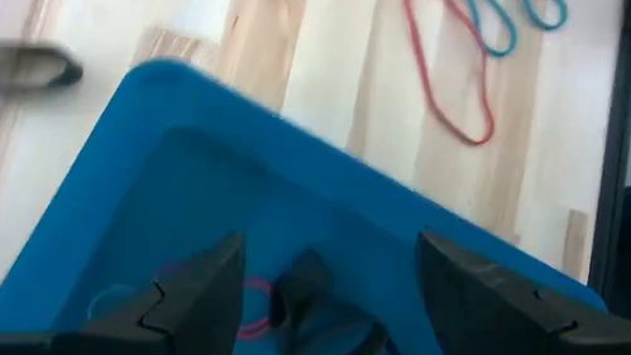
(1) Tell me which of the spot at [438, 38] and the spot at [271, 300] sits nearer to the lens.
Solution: the spot at [271, 300]
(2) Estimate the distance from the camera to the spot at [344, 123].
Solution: 250 millimetres
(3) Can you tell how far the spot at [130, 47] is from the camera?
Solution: 222 millimetres
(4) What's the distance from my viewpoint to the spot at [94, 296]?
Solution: 205 millimetres
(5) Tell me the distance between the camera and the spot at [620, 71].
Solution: 305 millimetres
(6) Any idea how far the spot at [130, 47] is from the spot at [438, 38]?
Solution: 190 millimetres
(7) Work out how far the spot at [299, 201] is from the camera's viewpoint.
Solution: 237 millimetres
